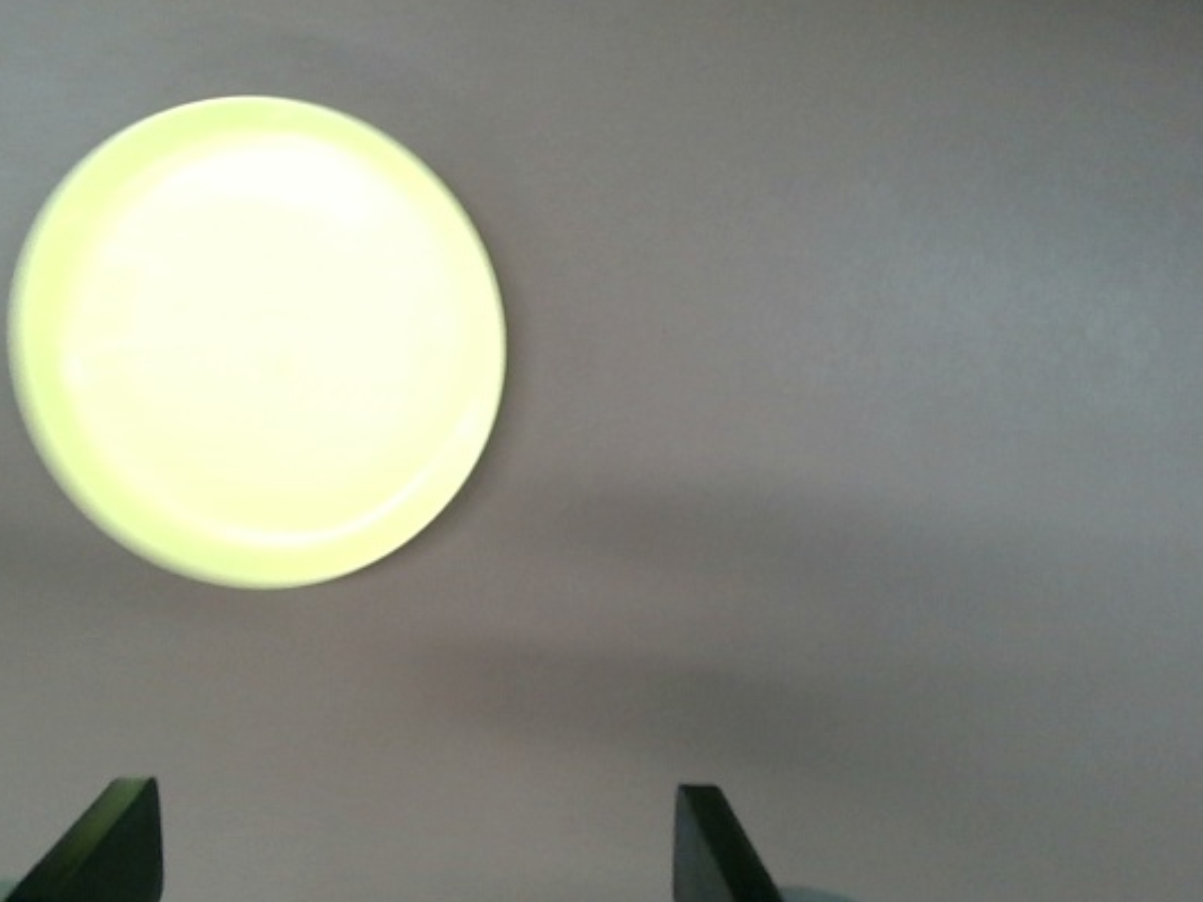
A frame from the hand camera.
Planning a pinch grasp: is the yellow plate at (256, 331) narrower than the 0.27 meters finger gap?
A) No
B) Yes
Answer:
B) Yes
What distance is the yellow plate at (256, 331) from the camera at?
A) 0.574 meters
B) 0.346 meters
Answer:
B) 0.346 meters
